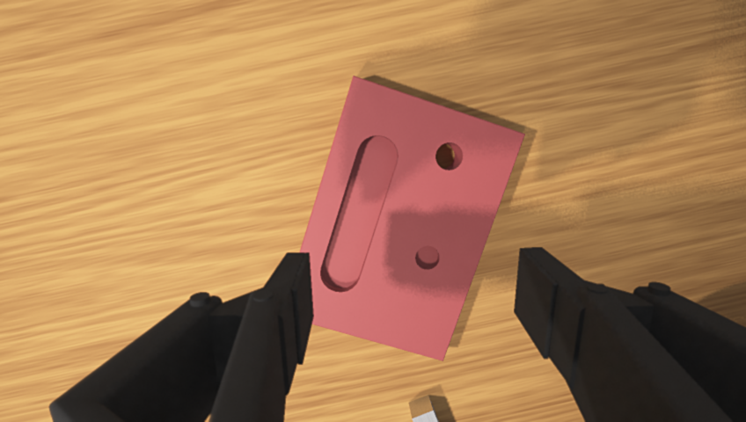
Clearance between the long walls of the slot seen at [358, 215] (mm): 19
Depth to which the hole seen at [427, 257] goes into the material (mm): 4
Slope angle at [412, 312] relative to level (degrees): 0
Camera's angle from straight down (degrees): 9
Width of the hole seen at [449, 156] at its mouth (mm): 12
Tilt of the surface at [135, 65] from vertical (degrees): 90
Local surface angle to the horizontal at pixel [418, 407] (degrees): 90
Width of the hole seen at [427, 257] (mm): 11
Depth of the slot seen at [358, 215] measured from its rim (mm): 6
